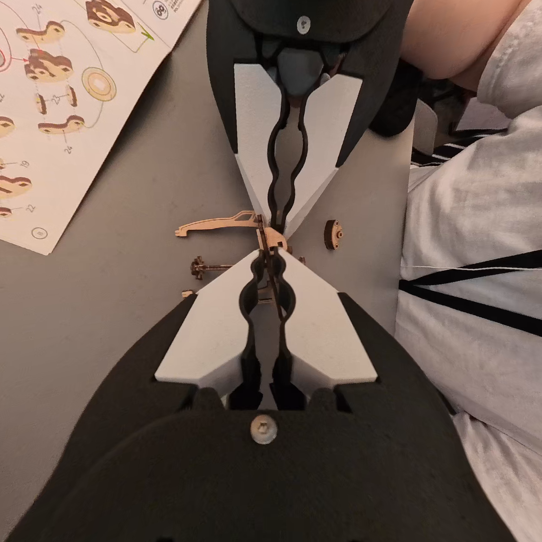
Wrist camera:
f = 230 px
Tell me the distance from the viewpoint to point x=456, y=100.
65.0 inches
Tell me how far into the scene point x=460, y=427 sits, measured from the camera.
10.2 inches
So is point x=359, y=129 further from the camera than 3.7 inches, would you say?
yes
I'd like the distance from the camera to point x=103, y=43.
4.8 inches
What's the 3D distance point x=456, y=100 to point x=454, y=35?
83.2 inches
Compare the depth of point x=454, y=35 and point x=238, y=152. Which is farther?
point x=454, y=35
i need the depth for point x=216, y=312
3.4 inches
